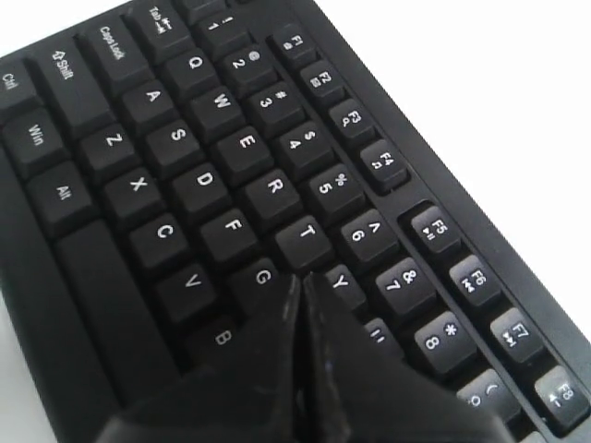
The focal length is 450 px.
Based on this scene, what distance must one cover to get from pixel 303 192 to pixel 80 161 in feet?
0.245

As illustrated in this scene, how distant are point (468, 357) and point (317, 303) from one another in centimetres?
6.1

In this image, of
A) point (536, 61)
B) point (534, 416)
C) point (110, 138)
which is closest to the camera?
point (534, 416)

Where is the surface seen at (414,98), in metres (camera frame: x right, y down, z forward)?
(0.050, -0.044, 0.190)

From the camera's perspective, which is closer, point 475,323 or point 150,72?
point 475,323

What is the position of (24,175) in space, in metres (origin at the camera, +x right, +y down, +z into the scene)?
(-0.089, -0.009, 0.151)

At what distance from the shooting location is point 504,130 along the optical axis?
187 millimetres

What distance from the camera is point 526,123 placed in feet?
0.618

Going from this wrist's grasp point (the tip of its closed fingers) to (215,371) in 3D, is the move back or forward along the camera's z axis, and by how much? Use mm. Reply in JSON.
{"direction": "back", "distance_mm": 51}

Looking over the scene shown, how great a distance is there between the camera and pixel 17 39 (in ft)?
0.618

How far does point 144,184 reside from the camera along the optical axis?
0.148 metres

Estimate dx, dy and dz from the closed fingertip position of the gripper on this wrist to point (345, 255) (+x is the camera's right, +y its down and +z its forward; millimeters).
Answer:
(14, -18, 23)

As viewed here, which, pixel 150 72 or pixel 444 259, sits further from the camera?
pixel 150 72

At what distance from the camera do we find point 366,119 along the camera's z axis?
6.23 inches

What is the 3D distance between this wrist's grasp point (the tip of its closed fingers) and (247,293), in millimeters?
24

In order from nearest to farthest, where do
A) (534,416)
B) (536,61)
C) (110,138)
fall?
1. (534,416)
2. (110,138)
3. (536,61)

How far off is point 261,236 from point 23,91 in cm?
9.8

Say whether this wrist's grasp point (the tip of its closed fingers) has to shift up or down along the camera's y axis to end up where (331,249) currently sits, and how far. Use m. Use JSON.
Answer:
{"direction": "up", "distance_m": 0.019}

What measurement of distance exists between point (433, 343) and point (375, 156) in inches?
2.42

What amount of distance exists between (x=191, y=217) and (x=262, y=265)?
1.09 inches

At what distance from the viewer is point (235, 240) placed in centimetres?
14.2

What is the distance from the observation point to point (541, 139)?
7.32 inches

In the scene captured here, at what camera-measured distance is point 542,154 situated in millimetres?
184

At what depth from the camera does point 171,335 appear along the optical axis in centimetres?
13.3

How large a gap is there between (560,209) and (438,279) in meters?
0.070

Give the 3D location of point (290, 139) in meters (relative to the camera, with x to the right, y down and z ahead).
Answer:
(-0.002, -0.022, 0.154)
